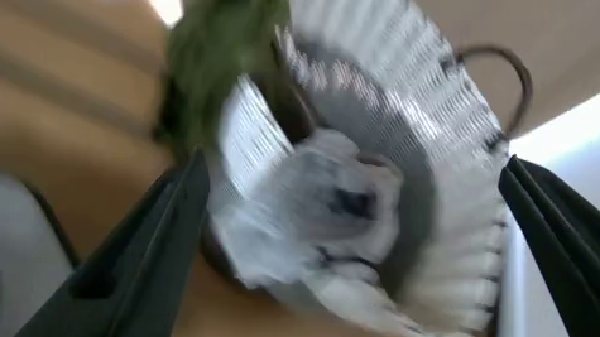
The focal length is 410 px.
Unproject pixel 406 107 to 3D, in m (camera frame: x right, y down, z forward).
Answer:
(0.169, -0.095, 0.642)

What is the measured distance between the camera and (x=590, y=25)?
78.1 cm

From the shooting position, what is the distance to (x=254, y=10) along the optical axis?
40.3cm

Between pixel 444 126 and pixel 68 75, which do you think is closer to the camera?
pixel 444 126

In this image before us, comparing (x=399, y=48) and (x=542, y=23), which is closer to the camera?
(x=399, y=48)

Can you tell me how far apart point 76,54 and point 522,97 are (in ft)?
3.19

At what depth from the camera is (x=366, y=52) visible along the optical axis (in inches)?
25.57

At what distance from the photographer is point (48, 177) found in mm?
739

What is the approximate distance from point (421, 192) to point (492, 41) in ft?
1.49

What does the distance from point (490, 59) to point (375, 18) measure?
17.17 inches

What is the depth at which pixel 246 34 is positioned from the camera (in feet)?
1.34

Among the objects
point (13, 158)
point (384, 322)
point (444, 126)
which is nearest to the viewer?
point (384, 322)

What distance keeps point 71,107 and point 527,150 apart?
1024 mm

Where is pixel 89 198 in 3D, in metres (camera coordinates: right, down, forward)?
(-0.371, 0.054, 0.747)

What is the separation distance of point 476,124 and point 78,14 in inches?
31.45

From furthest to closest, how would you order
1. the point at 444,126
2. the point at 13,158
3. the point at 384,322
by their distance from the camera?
the point at 13,158 → the point at 444,126 → the point at 384,322

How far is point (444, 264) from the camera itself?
0.53 meters

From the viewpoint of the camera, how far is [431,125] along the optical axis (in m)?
0.61

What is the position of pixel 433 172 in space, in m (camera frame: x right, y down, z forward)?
(0.208, 0.006, 0.620)

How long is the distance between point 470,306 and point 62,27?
2.901 ft

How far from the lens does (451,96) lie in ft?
1.87

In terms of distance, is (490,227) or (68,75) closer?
(490,227)

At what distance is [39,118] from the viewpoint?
0.77 meters
